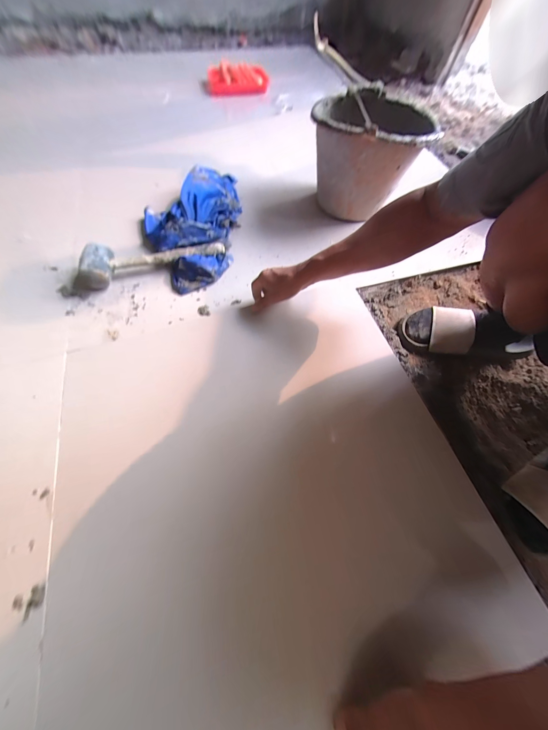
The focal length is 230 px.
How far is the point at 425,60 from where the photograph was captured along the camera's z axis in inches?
46.65

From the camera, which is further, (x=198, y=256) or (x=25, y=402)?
(x=198, y=256)

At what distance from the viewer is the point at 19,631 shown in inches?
11.11

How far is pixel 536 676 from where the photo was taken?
20.7 cm

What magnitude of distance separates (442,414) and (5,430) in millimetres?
764

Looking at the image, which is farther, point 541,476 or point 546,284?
point 541,476

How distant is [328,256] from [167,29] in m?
2.057

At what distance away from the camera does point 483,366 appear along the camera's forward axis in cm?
49.8

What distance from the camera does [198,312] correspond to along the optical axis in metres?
0.501

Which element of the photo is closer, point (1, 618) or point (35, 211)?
point (1, 618)

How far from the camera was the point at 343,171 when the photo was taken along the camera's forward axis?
54.3 cm

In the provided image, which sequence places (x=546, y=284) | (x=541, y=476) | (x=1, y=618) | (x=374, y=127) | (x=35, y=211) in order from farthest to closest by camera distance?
(x=35, y=211)
(x=374, y=127)
(x=541, y=476)
(x=1, y=618)
(x=546, y=284)

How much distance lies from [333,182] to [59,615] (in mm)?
926

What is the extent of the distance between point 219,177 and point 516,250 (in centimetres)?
70.5

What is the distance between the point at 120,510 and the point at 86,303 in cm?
41.7

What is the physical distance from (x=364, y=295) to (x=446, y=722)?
0.596 metres

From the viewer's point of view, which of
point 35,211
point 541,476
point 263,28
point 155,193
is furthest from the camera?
point 263,28

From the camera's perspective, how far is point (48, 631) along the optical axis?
0.930ft

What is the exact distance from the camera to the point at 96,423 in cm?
38.0

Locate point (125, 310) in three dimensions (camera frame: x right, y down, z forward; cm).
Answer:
(-31.5, -11.6, 49.3)

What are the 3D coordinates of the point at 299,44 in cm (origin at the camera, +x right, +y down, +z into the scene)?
(13.4, -166.2, 120.3)

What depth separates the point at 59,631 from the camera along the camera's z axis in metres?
0.284

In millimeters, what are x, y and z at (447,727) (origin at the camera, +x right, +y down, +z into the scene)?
(151, 315, 202)
